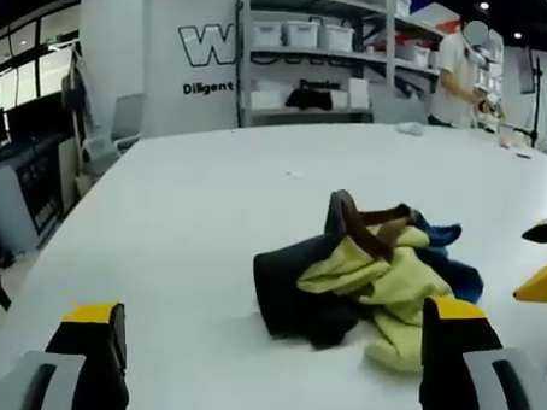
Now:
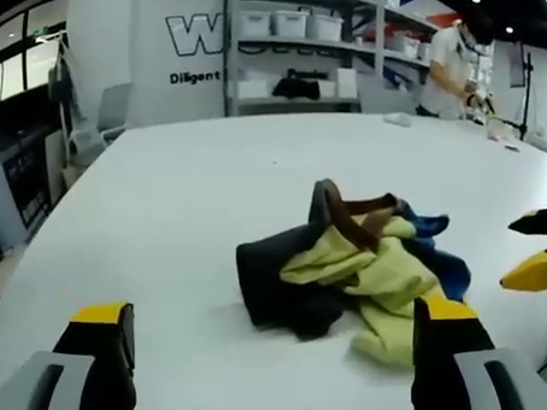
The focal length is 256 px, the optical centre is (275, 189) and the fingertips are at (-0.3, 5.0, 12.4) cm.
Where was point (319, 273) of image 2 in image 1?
[335, 282]
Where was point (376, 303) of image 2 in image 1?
[390, 312]
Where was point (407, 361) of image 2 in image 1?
[418, 364]
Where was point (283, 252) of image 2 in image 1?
[300, 262]
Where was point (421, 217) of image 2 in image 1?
[434, 227]
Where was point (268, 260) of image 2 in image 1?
[285, 269]
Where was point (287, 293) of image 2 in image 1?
[303, 303]
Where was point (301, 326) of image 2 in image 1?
[317, 335]
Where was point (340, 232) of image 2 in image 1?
[355, 242]
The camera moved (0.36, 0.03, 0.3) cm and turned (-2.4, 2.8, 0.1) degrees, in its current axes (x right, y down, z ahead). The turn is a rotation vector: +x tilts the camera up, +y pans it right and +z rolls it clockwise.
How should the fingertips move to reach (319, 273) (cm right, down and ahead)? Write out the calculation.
In image 1: (335, 282)
Lens distortion: small
Corrected for the turn = (335, 282) rotated by (2.4, -2.8, -0.1) degrees = (321, 269)
Shift in y = 269 − 273 = -4 px, too small to triangulate
Depth ≈ 20.8 cm
Right of the camera ≈ 3.8 cm
Down from the camera ≈ 7.1 cm
Offset = (right, down, depth) − fingertips = (3.8, 7.1, 20.8) − (-0.3, 5.0, 12.4) = (4.1, 2.1, 8.4) cm
Would the fingertips close on that exact spot? no
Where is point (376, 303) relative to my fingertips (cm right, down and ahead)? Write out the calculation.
In image 1: (390, 312)
Lens distortion: too large to triangulate
Depth ≈ 20.6 cm
Right of the camera ≈ 9.3 cm
Down from the camera ≈ 10.5 cm
Offset = (right, down, depth) − fingertips = (9.3, 10.5, 20.6) − (-0.3, 5.0, 12.4) = (9.6, 5.5, 8.2) cm
Would the fingertips close on that exact spot? no
